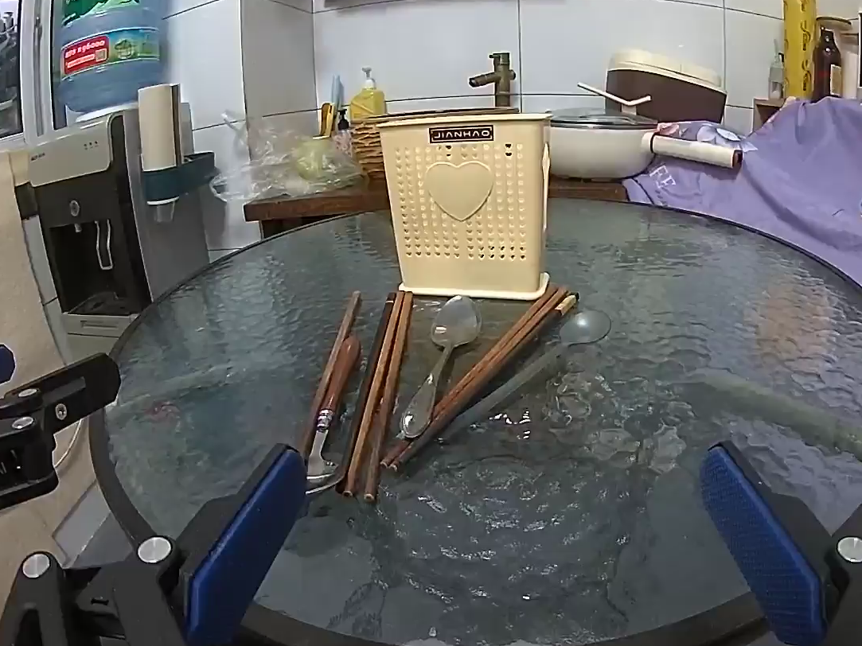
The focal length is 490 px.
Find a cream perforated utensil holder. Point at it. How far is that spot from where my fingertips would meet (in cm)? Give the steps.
Where the fingertips would meet: pixel (504, 439), depth ≈ 12.9 cm
Cream perforated utensil holder: pixel (467, 180), depth ≈ 39.2 cm
Ahead = object depth - fingertip depth = 39.2 - 12.9 = 26.3 cm
Right of the fingertips ≈ -2.8 cm
Down from the fingertips ≈ -13.8 cm
Distance = √(ahead² + right² + down²) = √(26.3² + (-2.8)² + (-13.8)²) = 29.8 cm
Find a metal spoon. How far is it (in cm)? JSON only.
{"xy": [454, 327], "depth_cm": 35.2}
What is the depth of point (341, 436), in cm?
25.9
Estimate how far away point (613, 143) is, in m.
0.874
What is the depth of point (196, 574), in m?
0.061
